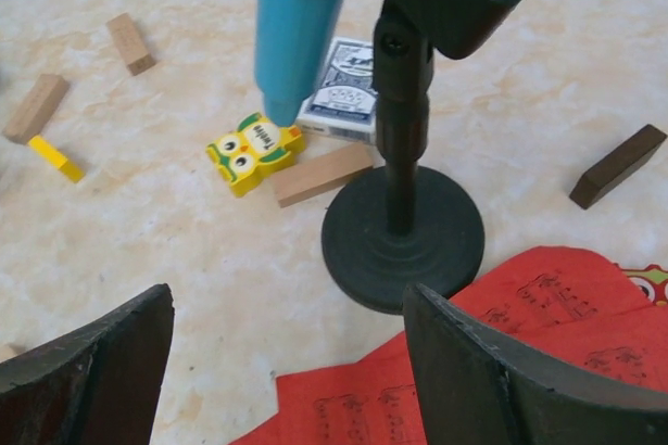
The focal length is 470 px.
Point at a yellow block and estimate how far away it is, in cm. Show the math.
Position in the image: (42, 148)
Edge pixels: (32, 139), (81, 178)
Apparent span = √((81 - 32)² + (178 - 139)²) = 63 px
Actual span ≈ 5.5 cm
Distance = focal length · actual span / apparent span = 470 · 5.5 / 63 = 41.0 cm
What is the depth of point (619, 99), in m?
0.348
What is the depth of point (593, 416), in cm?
5.5
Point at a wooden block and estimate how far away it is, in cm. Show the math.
Position in the image: (325, 173)
Edge pixels: (275, 191), (371, 156)
Apparent span = √((371 - 275)² + (191 - 156)²) = 102 px
Actual span ≈ 7.6 cm
Distance = focal length · actual span / apparent span = 470 · 7.6 / 102 = 35.0 cm
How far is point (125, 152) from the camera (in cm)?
41.3
